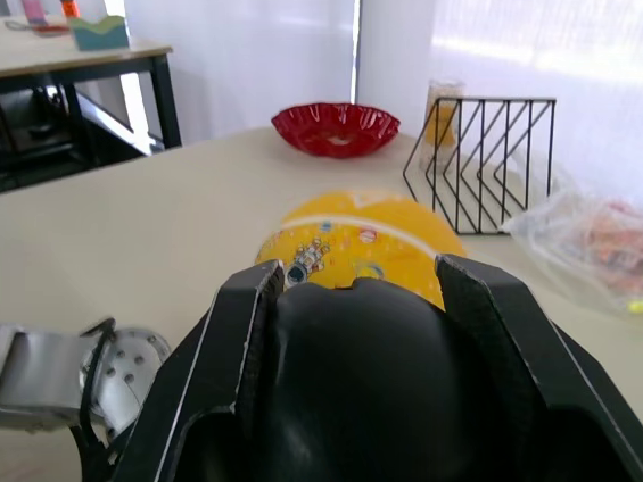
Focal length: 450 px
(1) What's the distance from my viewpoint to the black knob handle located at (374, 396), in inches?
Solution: ~2.5 inches.
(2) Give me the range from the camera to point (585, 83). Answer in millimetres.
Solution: ~679 millimetres.
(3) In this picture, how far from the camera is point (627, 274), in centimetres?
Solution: ~47.3 centimetres.
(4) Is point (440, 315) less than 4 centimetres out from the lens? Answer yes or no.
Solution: No.
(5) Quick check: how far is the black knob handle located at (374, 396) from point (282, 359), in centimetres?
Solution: ~1.5 centimetres.
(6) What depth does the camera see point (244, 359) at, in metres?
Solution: ~0.062 metres.
